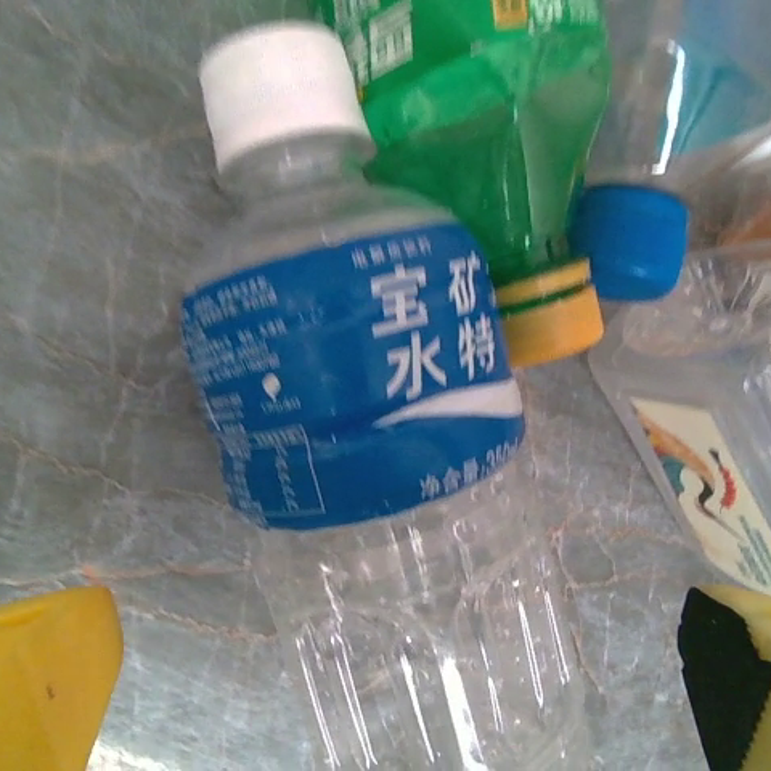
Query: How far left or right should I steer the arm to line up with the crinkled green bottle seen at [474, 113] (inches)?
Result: 0.6 inches right
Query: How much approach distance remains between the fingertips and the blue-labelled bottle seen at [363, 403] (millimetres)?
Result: 21 millimetres
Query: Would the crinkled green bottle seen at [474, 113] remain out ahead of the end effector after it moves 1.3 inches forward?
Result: Yes
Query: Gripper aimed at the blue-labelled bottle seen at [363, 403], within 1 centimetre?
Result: No
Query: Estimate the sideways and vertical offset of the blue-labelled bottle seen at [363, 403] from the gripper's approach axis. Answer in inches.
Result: 0.2 inches left; 1.0 inches up
